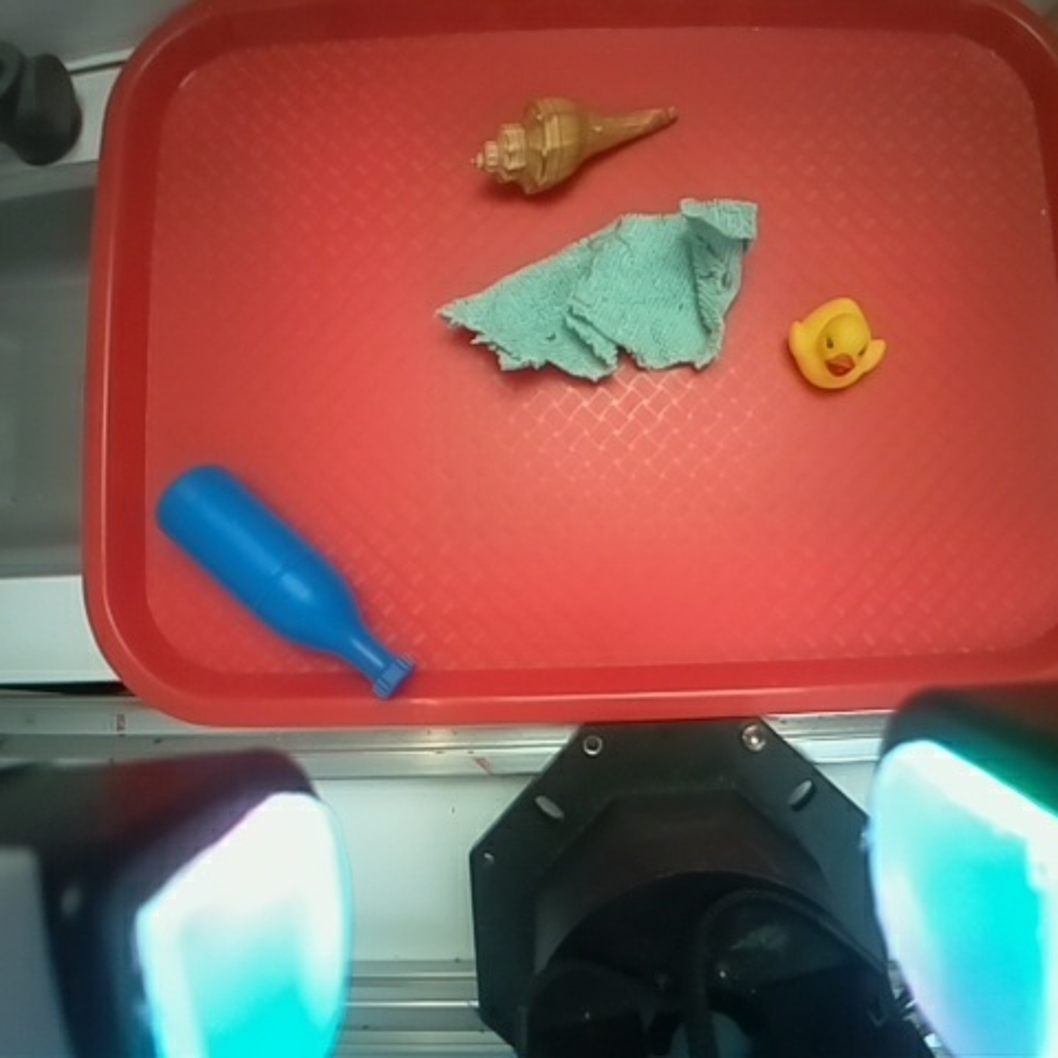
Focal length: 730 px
The blue bottle at column 274, row 574 is roughly 31 mm across.
distance from the tray at column 609, row 505 to the blue bottle at column 274, row 574 is roughly 125 mm
At full length, the blue bottle at column 274, row 574 measures close to 112 mm.
